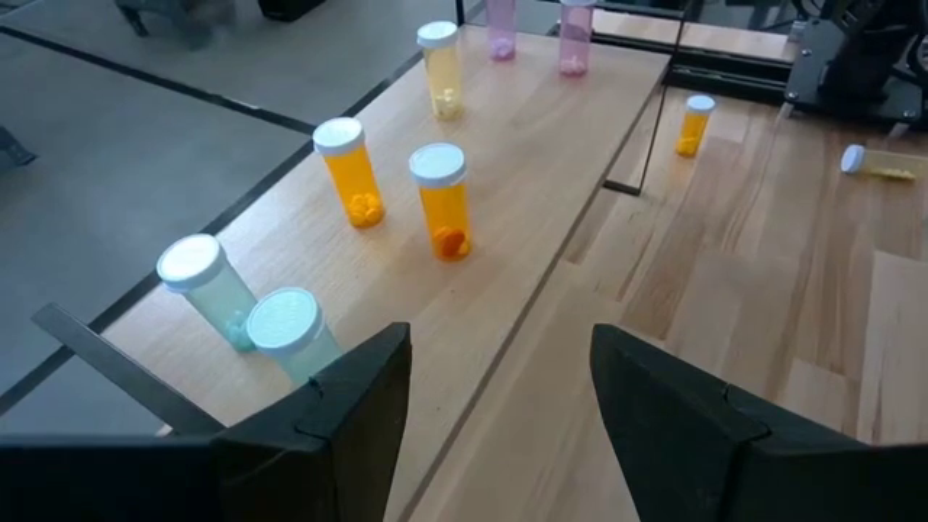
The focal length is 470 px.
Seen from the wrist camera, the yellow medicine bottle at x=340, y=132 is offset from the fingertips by 7.7 cm to the left.
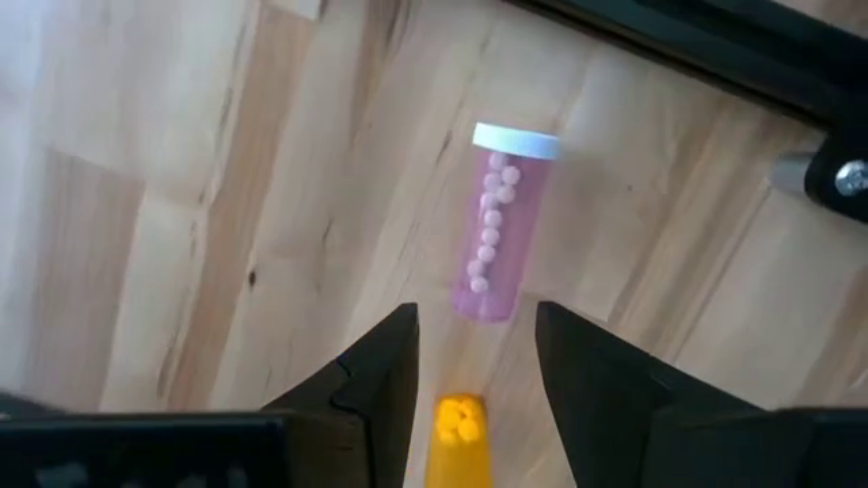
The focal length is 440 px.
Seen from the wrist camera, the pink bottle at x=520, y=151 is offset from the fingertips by 1.4 cm to the right.
